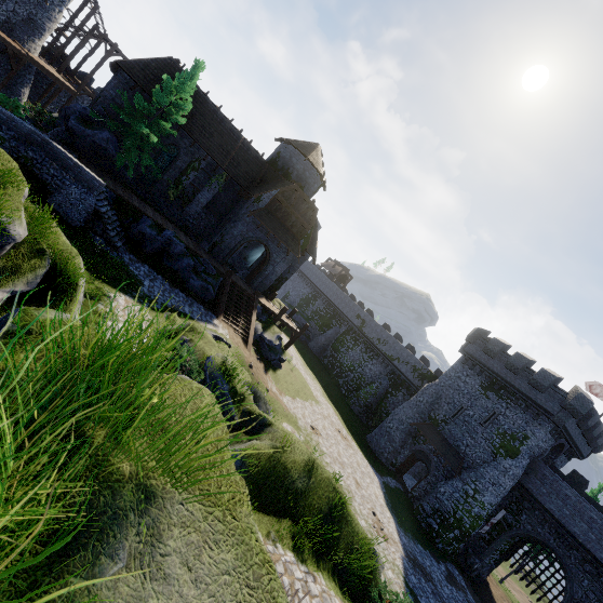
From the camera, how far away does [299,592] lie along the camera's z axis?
8.51 meters

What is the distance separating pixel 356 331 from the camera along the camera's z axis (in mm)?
52988

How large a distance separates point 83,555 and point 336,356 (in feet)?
171

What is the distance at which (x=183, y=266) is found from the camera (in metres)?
23.0

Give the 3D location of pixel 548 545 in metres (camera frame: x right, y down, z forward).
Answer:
(19.19, 18.90, 27.65)

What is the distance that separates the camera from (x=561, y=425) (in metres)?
28.6

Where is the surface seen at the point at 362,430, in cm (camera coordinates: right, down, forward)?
(683, 1442, 3933)

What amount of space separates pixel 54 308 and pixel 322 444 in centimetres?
2187

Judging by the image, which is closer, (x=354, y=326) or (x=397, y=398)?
(x=397, y=398)

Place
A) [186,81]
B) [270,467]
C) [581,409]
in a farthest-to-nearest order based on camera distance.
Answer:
1. [581,409]
2. [186,81]
3. [270,467]

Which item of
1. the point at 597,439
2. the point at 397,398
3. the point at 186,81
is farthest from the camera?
the point at 397,398

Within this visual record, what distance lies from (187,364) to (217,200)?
19546 millimetres

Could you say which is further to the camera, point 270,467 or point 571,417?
point 571,417

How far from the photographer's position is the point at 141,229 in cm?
2120

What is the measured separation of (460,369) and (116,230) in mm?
33743

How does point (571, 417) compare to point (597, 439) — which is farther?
point (597, 439)

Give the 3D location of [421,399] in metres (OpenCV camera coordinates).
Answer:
(12.55, 10.13, 36.55)

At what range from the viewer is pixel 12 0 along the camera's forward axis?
27.3 metres

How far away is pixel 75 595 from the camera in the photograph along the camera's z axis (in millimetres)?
1439

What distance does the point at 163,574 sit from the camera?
1.80 m

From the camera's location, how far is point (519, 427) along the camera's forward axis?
99.5 ft

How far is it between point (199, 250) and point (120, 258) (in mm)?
7766

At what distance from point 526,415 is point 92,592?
36420mm
